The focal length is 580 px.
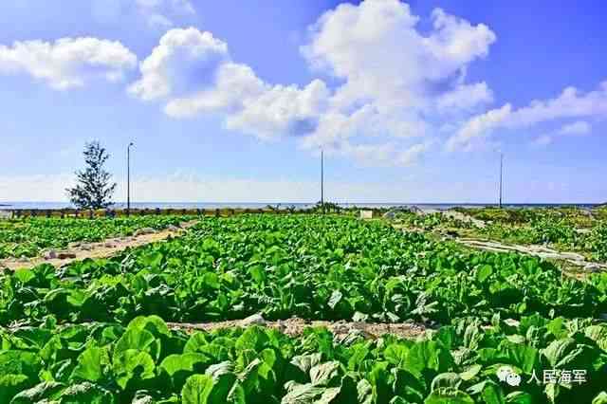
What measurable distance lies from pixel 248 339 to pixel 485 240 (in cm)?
1781

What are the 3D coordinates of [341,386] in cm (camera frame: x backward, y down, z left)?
(-249, 79, -17)

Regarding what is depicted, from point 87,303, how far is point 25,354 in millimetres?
3330

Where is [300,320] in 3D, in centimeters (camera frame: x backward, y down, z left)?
(-612, 125, 4)

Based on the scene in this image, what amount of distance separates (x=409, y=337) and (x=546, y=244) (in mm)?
13557

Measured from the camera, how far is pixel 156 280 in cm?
717

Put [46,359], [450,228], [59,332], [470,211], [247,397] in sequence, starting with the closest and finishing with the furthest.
[247,397] < [46,359] < [59,332] < [450,228] < [470,211]

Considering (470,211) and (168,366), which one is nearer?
(168,366)

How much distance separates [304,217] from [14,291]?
2897 cm

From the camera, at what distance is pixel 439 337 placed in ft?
10.7

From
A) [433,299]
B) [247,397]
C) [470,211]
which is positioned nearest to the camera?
[247,397]

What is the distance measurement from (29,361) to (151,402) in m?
0.85

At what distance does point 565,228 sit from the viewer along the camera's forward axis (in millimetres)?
20000

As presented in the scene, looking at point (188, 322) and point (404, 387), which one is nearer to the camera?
point (404, 387)

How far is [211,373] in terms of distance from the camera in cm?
256

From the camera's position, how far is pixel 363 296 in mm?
6281

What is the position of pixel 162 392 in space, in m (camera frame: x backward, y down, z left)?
(-2.68, 0.88, 0.65)

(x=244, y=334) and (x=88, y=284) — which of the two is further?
(x=88, y=284)

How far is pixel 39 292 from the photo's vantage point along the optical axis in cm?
654

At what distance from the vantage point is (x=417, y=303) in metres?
6.18

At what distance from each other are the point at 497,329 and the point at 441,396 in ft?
5.67

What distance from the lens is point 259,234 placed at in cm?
1638

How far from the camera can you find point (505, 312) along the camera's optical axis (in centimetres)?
626
